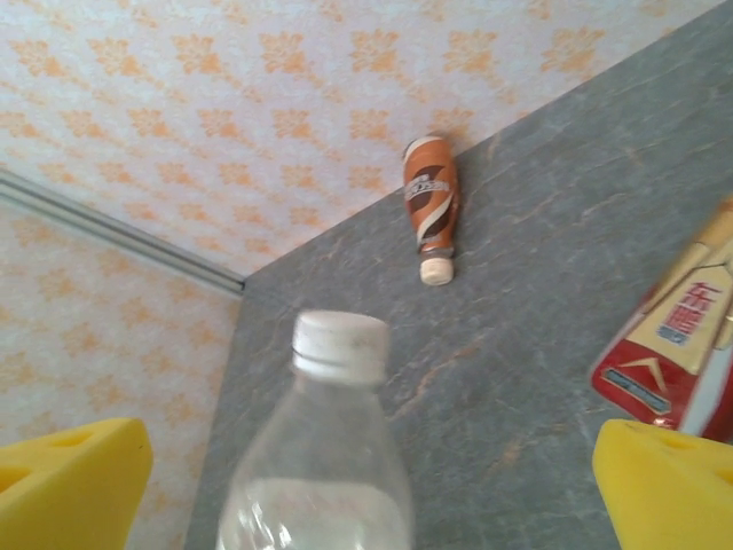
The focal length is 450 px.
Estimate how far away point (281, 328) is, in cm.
69.1
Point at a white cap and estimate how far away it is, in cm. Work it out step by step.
Location: (436, 269)
Endpoints: (420, 271), (452, 271)
Span in pixels = 452 - 420 = 32 px
Actual span: about 3.2 cm
Distance from the camera = focal length * actual span / span in pixels = 450 * 3.2 / 32 = 45.0 cm
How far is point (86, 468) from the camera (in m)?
0.074
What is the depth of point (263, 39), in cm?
44.7
